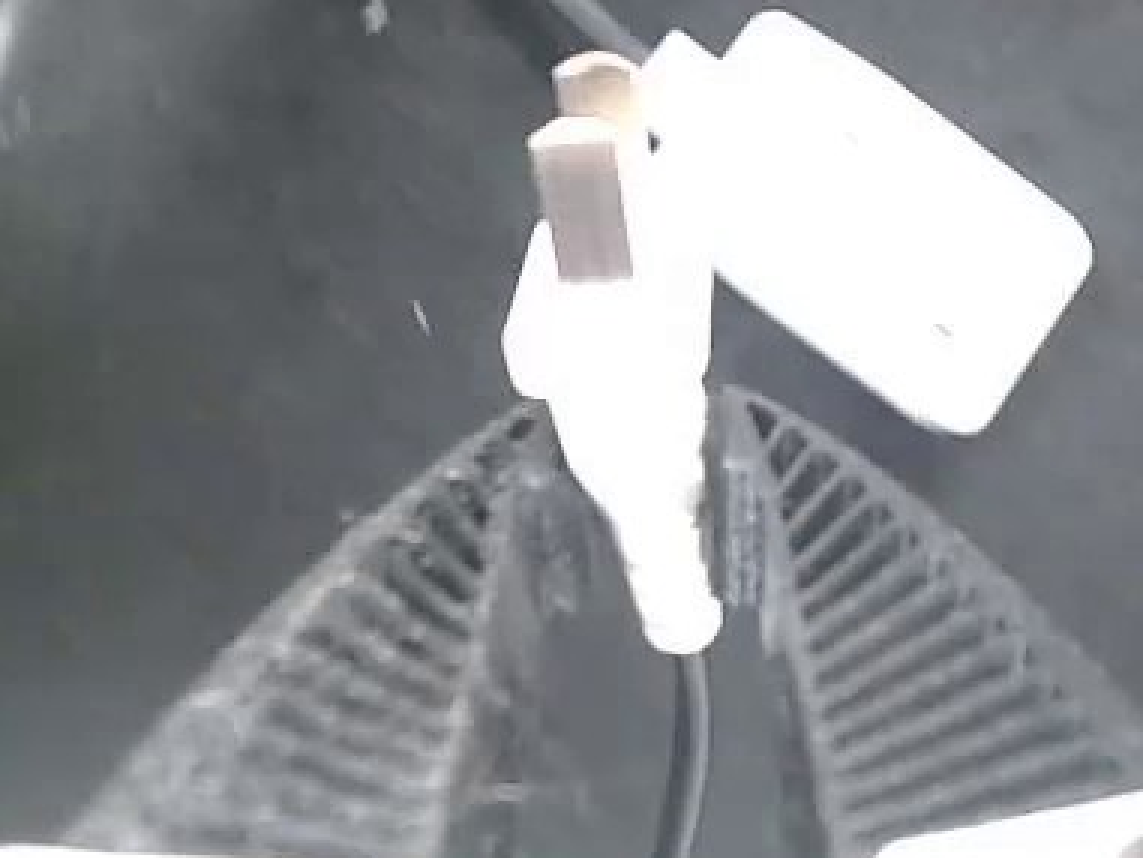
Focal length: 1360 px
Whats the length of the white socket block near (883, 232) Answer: About 50 millimetres, I think.
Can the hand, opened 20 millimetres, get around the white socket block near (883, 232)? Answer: nope
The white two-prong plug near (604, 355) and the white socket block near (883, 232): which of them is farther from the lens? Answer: The white socket block, it's more distant.
